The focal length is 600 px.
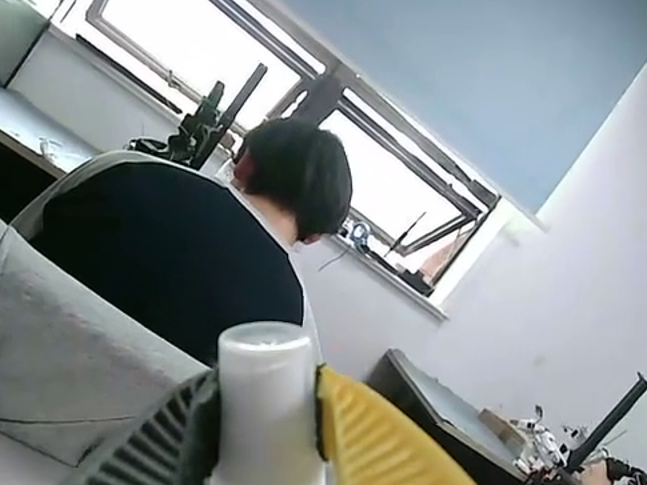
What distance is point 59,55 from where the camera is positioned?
1947mm

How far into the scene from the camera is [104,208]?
0.745 m

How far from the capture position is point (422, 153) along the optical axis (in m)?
2.172

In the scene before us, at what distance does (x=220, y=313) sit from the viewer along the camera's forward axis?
28.14 inches

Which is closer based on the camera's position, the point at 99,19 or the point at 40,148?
the point at 40,148

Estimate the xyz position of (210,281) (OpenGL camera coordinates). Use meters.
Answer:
(-0.137, -0.047, -0.717)

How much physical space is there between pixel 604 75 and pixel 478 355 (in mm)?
1092

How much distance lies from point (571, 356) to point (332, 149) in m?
1.869

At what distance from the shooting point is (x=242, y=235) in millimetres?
765

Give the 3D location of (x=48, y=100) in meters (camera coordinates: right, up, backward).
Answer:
(-0.911, 0.471, -1.969)

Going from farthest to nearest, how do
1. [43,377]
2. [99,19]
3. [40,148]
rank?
[99,19]
[40,148]
[43,377]

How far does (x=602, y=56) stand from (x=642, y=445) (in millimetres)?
1534

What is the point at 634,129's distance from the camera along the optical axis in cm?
225.2

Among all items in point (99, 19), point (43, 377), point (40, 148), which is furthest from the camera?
point (99, 19)

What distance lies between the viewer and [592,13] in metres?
2.091

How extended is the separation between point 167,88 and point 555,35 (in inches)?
51.59

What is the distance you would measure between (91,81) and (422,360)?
1.540m

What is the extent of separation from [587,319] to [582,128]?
740 millimetres

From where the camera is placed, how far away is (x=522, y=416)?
7.872 ft

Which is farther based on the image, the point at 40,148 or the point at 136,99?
the point at 136,99

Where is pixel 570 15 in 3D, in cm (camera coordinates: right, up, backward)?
(82.2, 75.8, -207.4)

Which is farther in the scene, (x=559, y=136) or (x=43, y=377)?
(x=559, y=136)

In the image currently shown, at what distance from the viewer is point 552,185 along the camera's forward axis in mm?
2174
